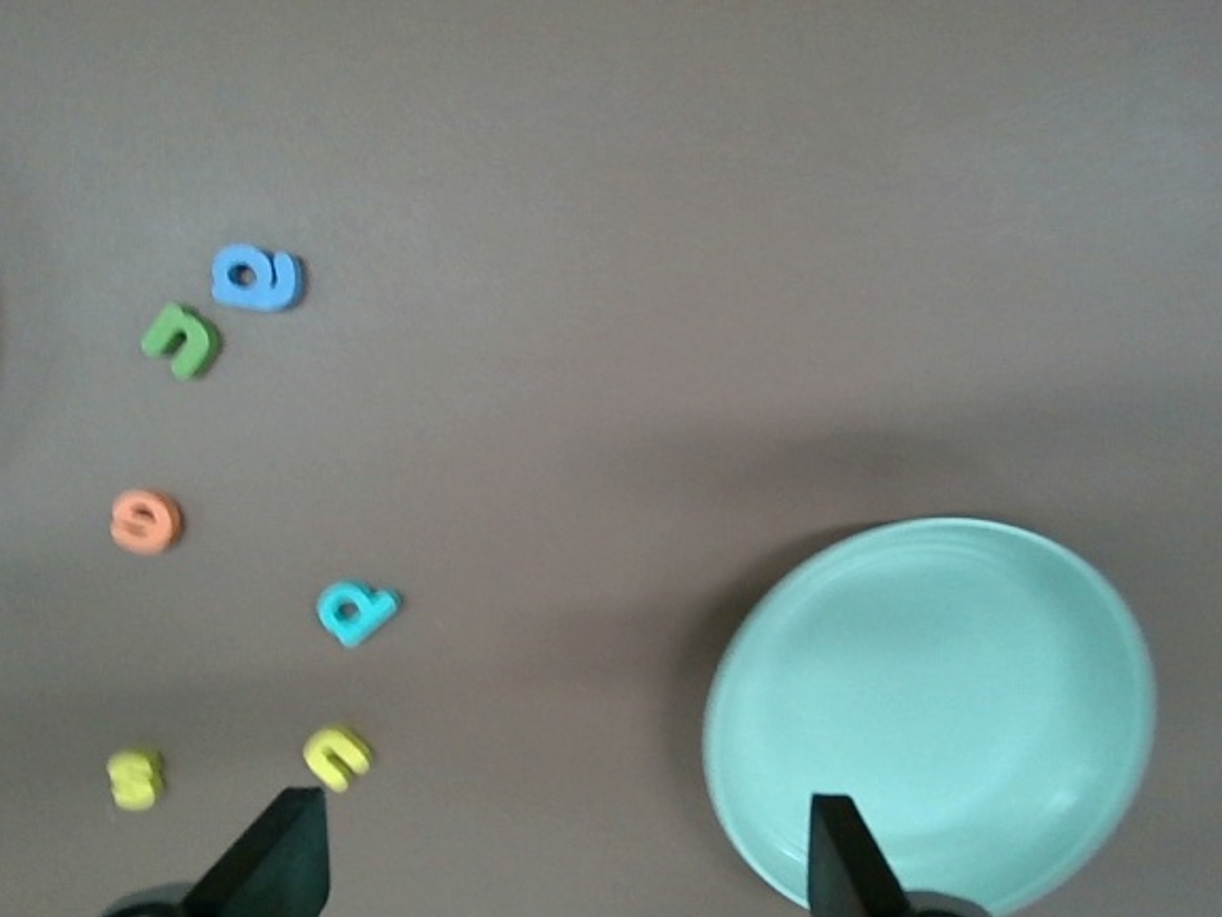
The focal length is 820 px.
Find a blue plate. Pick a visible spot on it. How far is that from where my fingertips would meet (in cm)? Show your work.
Where the fingertips would meet: pixel (575, 812), depth ≈ 16.4 cm
Blue plate: pixel (947, 673), depth ≈ 37.7 cm
Ahead = object depth - fingertip depth = 37.7 - 16.4 = 21.3 cm
Right of the fingertips ≈ 15.7 cm
Down from the fingertips ≈ 1.4 cm
Straight-line distance = √(ahead² + right² + down²) = √(21.3² + 15.7² + 1.4²) = 26.5 cm
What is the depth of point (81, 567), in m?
0.361
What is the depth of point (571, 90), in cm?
32.7
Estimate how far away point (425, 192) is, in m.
0.333
